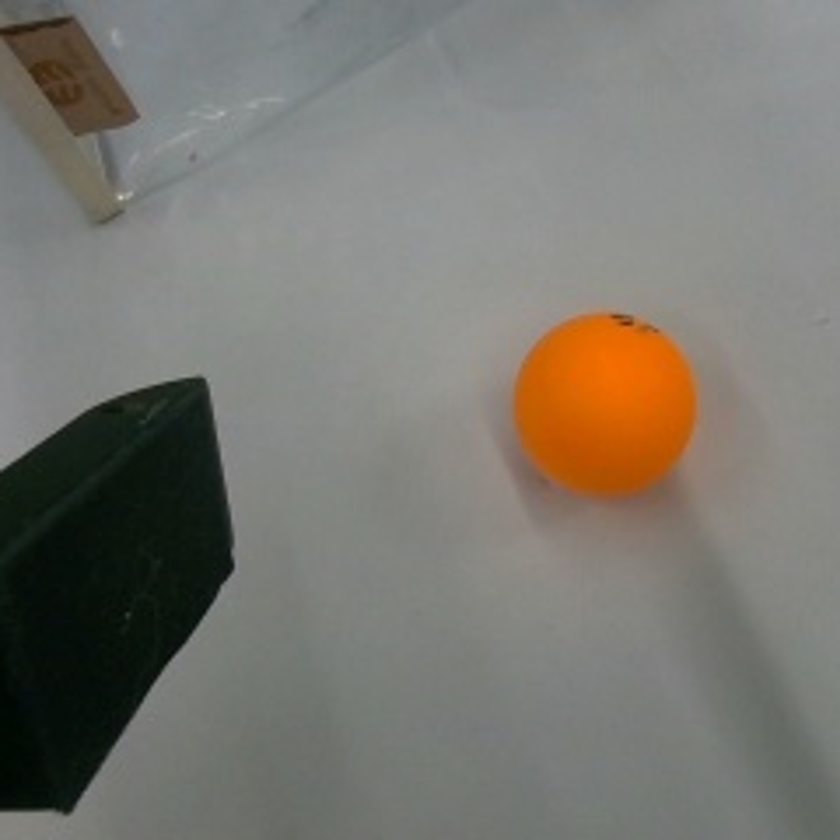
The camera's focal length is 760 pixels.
The ball at (607, 404) has a width of 39 mm.
